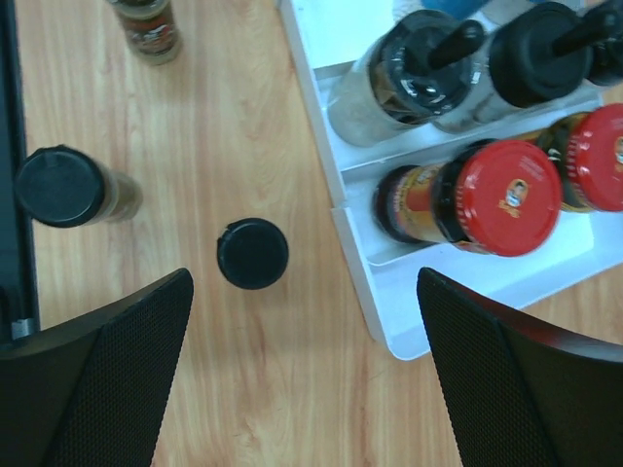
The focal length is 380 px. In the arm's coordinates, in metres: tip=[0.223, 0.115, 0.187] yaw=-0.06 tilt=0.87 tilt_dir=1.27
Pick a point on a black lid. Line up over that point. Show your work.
Black lid: at (59, 180)
Going straight down, the gripper lands at: (273, 265)
Offset right in the picture ≈ -0.107 m
Offset up in the picture ≈ 0.046 m
Picture right, in the arm's axes = (cos(yaw), sin(yaw)) = (cos(-0.06), sin(-0.06)) = (0.998, -0.060)
Picture up, in the arm's axes = (-sin(yaw), cos(yaw)) = (0.060, 0.998)
Move = offset right × picture right + offset up × picture up = -0.107 × (0.998, -0.060) + 0.046 × (0.060, 0.998) = (-0.104, 0.052) m
Goal = tip + move = (0.223, 0.115) + (-0.104, 0.052) = (0.119, 0.167) m
Distance to move = √((-0.104)² + 0.052²) = 0.116 m
Lined up already (within 0.02 m)? 0.116 ≥ 0.02, so no
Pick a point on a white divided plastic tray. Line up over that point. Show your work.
White divided plastic tray: at (332, 33)
Going straight down, the gripper lands at: (273, 265)
Offset right in the picture ≈ 0.069 m
Offset up in the picture ≈ 0.183 m
Picture right, in the arm's axes = (cos(yaw), sin(yaw)) = (cos(-0.06), sin(-0.06)) = (0.998, -0.060)
Picture up, in the arm's axes = (-sin(yaw), cos(yaw)) = (0.060, 0.998)
Move = offset right × picture right + offset up × picture up = 0.069 × (0.998, -0.060) + 0.183 × (0.060, 0.998) = (0.080, 0.178) m
Goal = tip + move = (0.223, 0.115) + (0.080, 0.178) = (0.303, 0.293) m
Distance to move = √(0.080² + 0.178²) = 0.195 m
Lined up already (within 0.02 m)? 0.195 ≥ 0.02, so no
